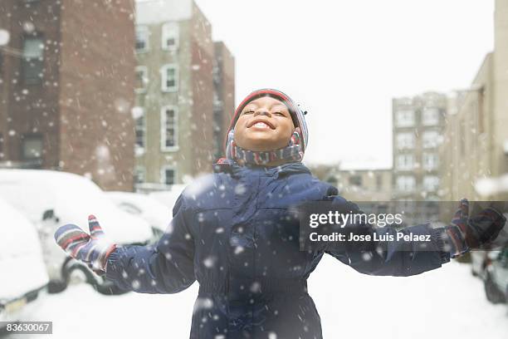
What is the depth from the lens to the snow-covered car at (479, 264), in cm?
437.5
